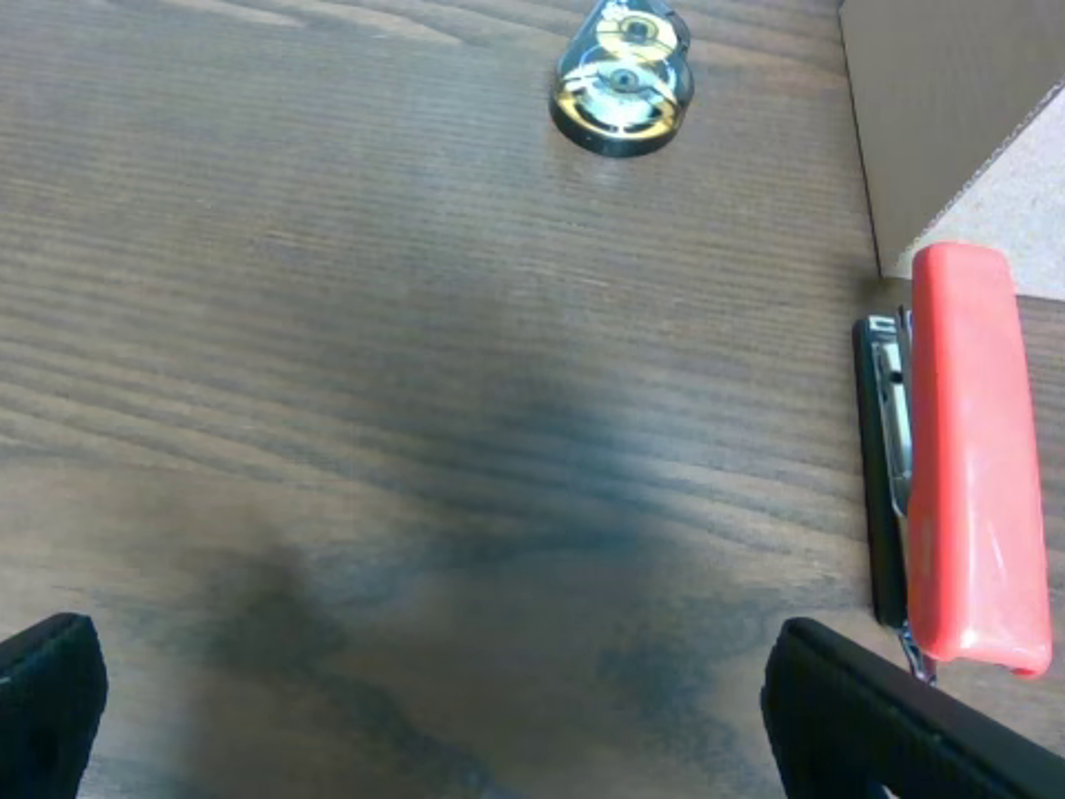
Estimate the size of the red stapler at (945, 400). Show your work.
Actual size ≈ 9.8 cm
Opposite edges: (934, 245), (966, 659)
Apparent size = √((966 - 934)² + (659 - 245)²) = 415 px
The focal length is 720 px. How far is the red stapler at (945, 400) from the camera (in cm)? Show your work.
Distance from the camera = focal length × actual size / apparent size = 720 × 9.8 / 415 = 17.0 cm
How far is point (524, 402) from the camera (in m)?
0.200
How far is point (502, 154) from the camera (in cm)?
24.3
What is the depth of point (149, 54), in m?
0.263
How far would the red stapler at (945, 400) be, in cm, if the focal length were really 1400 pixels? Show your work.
Distance from the camera = focal length × actual size / apparent size = 1400 × 9.8 / 415 = 33.1 cm
